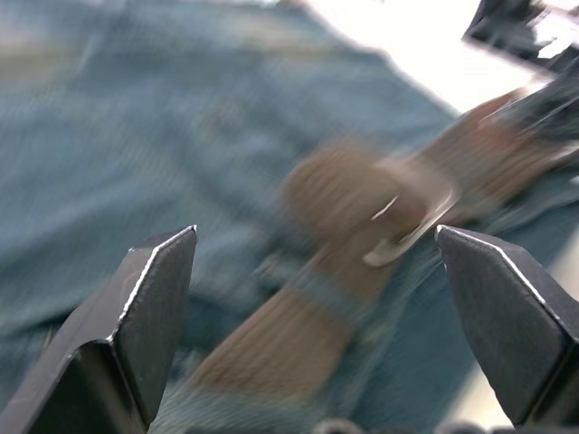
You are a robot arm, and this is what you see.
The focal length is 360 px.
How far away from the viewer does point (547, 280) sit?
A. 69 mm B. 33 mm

A

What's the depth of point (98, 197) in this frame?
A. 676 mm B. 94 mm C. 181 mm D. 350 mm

C

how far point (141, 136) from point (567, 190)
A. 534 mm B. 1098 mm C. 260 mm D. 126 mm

C

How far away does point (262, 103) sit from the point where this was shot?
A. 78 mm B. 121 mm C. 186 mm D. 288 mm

D

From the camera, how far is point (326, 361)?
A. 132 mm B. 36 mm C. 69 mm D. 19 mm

A

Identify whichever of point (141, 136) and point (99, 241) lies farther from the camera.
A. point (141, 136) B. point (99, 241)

A

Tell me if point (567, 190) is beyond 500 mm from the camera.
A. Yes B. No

B

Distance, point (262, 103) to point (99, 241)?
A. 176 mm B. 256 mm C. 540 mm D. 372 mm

A

